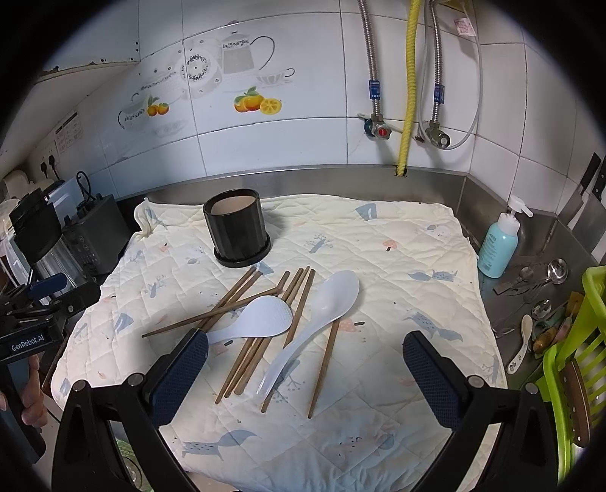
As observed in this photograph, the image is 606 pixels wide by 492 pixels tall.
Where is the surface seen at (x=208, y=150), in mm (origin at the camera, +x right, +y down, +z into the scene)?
(-220, -255, 458)

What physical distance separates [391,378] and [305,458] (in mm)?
136

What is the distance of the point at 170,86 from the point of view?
0.342 m

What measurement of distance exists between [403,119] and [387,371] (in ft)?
1.565

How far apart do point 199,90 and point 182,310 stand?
450 millimetres

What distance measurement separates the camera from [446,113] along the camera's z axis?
36.9 cm

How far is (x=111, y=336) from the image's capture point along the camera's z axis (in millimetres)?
295

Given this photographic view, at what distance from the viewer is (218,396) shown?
0.235 m

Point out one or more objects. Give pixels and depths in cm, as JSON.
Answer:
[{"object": "quilted cloth", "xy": [409, 242], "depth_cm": 42.2}]

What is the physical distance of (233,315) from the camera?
333 millimetres

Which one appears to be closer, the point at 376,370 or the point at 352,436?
the point at 352,436

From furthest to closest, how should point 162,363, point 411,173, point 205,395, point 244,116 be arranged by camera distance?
point 411,173, point 244,116, point 205,395, point 162,363

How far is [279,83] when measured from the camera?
363 millimetres

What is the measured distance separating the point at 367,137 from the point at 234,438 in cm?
56.4

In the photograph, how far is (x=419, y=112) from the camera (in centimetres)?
36.6

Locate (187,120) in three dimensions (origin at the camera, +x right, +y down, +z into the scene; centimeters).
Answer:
(-26.3, -31.9, 40.5)

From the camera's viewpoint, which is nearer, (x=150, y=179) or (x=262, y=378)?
(x=262, y=378)

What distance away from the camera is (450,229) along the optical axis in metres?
0.422
